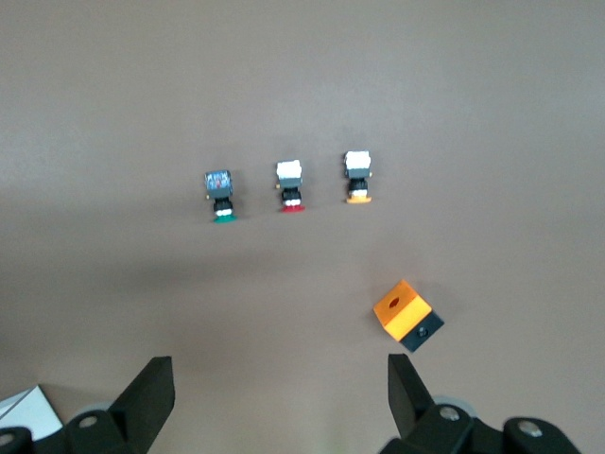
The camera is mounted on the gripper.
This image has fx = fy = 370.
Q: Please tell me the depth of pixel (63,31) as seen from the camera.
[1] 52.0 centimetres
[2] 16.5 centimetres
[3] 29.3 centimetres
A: 1
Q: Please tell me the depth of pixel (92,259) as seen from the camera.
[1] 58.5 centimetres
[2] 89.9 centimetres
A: 1
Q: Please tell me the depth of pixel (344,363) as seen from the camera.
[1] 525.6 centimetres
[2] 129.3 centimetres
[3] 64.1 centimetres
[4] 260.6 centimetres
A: 3
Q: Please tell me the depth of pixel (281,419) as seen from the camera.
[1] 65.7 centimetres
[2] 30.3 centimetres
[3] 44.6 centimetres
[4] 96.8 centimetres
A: 1
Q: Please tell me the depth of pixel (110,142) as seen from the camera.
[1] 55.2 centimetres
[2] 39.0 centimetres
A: 1
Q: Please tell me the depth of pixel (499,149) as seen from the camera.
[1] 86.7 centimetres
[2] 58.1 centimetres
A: 2
